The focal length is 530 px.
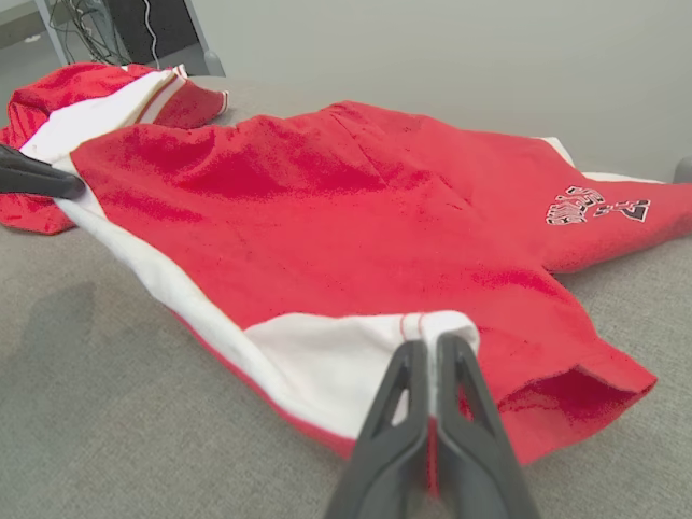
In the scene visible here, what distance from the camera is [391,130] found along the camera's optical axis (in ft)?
1.201

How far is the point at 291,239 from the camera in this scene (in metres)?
0.284

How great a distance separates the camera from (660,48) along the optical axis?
542 millimetres

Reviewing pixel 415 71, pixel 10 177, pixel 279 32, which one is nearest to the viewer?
pixel 10 177

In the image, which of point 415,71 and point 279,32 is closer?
point 415,71

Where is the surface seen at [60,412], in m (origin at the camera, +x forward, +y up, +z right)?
(0.300, -0.083, -0.152)

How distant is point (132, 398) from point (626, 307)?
0.268 metres

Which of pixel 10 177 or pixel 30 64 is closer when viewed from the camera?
pixel 10 177

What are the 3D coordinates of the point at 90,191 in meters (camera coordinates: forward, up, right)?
(0.257, 0.030, -0.112)

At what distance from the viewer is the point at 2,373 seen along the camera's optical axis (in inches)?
13.28

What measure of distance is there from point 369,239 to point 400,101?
61.5 centimetres

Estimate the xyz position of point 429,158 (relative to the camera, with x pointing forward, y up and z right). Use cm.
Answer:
(34.2, 6.4, 5.4)

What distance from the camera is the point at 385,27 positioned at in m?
0.792

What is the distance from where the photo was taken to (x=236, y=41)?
41.69 inches

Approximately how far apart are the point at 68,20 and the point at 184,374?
71.83 inches

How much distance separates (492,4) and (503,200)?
45.2 cm

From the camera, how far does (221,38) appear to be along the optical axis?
108.4 cm

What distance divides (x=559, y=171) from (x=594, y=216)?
1.99 inches

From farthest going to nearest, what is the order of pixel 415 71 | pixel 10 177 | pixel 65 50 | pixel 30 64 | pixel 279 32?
pixel 30 64 > pixel 65 50 > pixel 279 32 > pixel 415 71 > pixel 10 177

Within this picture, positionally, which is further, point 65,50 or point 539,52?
point 65,50

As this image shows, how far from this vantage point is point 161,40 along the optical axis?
1687mm

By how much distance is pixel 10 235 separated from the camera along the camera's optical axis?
45.2 cm

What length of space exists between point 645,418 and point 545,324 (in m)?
0.069
